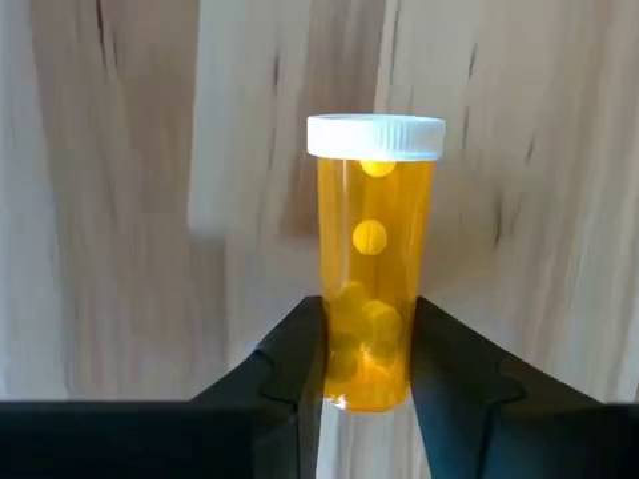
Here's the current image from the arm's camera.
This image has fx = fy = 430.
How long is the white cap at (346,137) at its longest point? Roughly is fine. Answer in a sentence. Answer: I'd say 3 cm.
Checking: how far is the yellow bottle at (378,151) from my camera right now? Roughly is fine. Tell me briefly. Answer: Close to 8 cm.
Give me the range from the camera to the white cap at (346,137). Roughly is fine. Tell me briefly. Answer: 8 cm from the camera.
